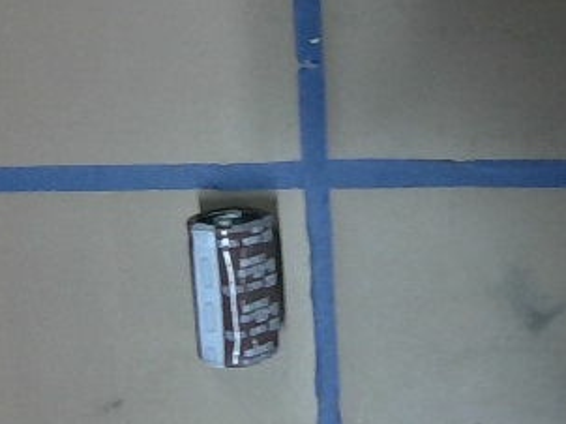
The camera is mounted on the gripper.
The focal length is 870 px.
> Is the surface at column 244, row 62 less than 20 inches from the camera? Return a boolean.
true
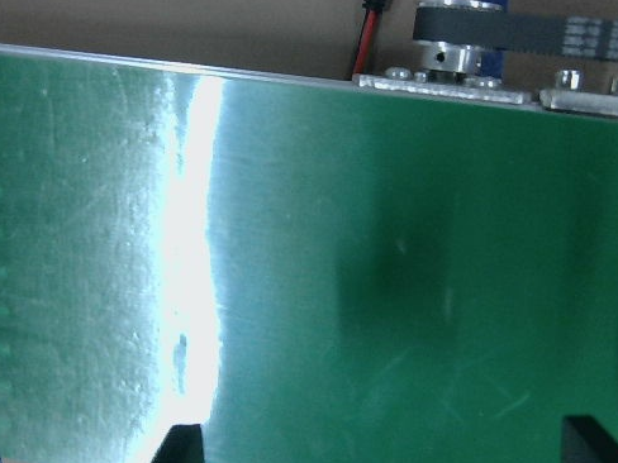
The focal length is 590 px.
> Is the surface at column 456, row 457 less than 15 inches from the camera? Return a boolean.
true
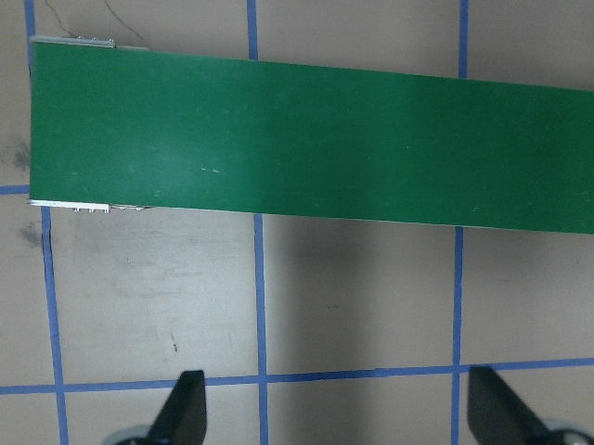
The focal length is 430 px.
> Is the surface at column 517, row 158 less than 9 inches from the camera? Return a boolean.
false
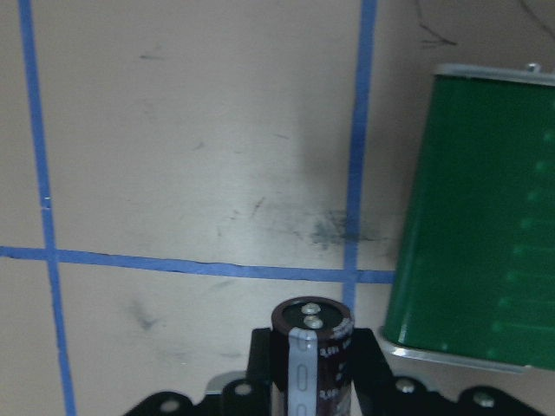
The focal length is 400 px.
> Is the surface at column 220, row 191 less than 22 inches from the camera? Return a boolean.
true
